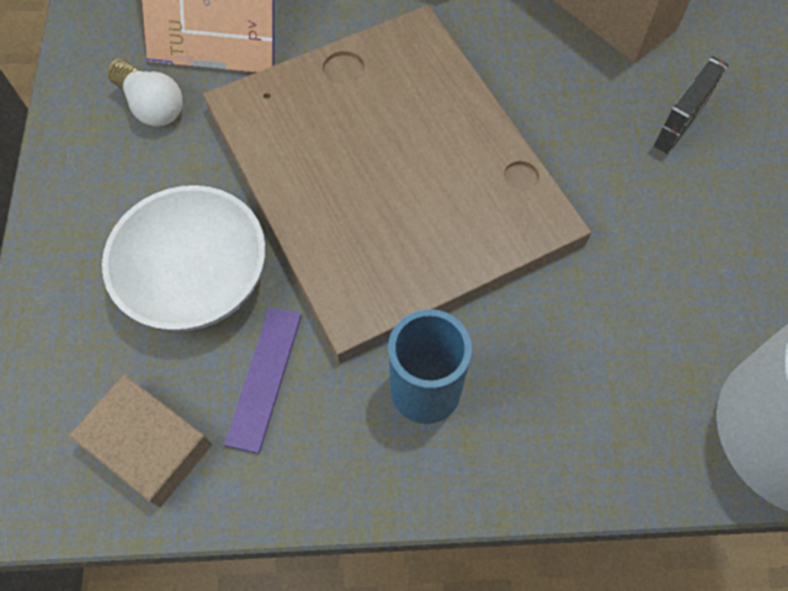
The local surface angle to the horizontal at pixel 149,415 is 0°.
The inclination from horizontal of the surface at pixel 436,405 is 90°.
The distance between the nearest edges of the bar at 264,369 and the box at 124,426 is 0.7 cm.
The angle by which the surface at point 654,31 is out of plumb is 0°.
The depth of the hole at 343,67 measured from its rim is 0.4 cm.
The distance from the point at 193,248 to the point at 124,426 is 11.6 cm.
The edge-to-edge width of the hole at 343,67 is 2.8 cm.
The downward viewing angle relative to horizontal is 65°.
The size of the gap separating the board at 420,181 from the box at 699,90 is 7.7 cm.
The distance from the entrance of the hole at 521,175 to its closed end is 0.4 cm.
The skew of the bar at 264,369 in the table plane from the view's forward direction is 14°.
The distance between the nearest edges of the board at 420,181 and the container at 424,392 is 1.5 cm.
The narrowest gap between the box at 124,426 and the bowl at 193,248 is 2.9 cm.
